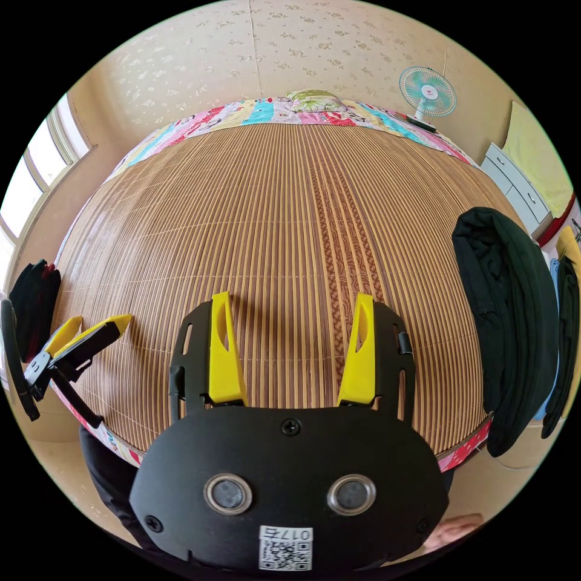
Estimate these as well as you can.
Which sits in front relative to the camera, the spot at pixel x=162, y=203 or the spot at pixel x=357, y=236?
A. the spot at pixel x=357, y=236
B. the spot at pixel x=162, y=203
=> A.
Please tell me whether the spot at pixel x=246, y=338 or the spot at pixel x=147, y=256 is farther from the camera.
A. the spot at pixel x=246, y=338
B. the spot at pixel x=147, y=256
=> B.
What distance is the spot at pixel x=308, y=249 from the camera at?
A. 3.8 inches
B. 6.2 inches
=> B.
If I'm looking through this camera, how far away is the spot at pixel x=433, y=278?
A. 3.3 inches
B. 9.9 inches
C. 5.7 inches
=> C.
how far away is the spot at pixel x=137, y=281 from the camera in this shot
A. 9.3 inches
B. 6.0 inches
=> B.
